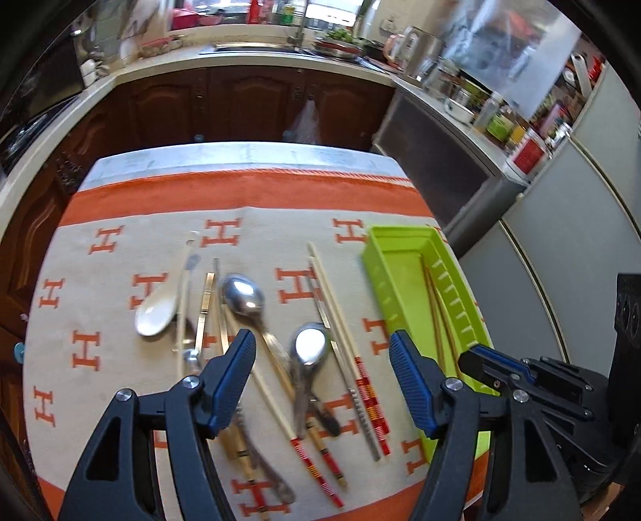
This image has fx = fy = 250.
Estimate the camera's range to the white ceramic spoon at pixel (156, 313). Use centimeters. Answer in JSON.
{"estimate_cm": 20.8}
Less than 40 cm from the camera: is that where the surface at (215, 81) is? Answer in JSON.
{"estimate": false}
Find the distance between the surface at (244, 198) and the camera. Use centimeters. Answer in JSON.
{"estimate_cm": 32.4}
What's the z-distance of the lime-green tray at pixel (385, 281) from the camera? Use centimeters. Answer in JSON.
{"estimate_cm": 26.4}
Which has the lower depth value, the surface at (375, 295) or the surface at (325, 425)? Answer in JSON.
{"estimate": "surface at (325, 425)"}
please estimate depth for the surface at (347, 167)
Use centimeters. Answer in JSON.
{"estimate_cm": 43.4}
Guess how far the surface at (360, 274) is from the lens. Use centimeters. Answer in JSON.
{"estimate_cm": 30.3}
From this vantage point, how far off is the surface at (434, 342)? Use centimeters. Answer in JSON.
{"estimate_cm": 27.4}
